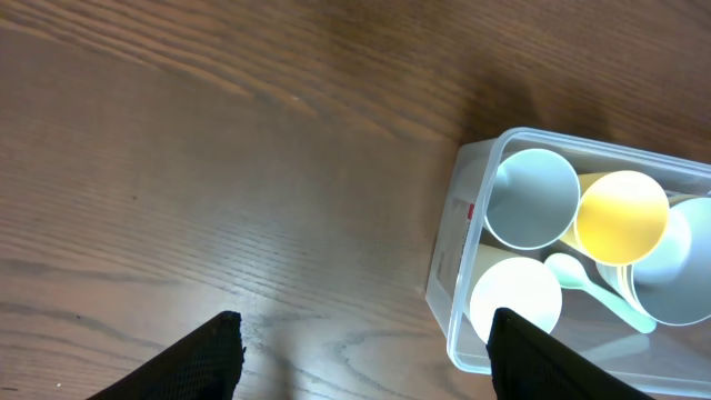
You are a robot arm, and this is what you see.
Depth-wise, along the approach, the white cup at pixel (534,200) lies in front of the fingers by 209 mm.
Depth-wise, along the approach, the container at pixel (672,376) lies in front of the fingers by 160 mm.
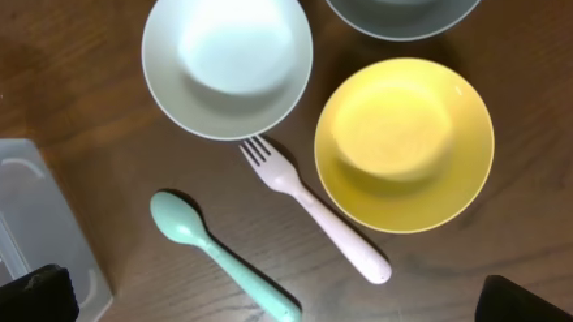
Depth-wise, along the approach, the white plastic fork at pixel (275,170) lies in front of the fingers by 226 mm.
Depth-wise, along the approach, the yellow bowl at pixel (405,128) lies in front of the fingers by 233 mm.
